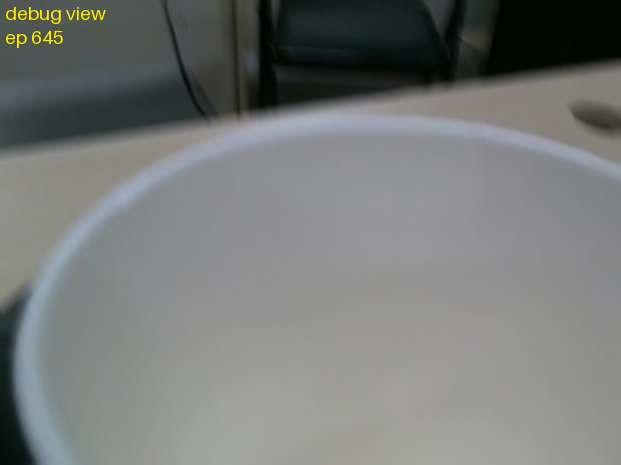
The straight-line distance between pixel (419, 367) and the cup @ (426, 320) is 1.2 cm.
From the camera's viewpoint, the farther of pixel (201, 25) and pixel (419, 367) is pixel (201, 25).
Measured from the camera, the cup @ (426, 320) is 10.8 cm away.
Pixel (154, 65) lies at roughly 138.5 cm from the camera.
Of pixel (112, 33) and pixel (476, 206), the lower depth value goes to pixel (476, 206).
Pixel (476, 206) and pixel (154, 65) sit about 142.2 cm from each other.
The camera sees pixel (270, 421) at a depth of 10.7 cm.
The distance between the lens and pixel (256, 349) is 10.1 cm.
